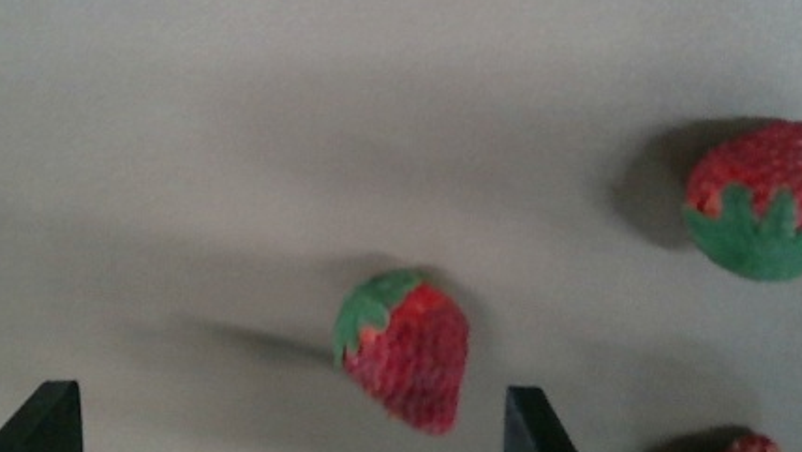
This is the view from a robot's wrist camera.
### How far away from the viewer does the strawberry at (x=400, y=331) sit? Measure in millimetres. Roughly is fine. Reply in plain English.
165 mm.

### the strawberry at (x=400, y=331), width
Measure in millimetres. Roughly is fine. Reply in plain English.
Maybe 34 mm.

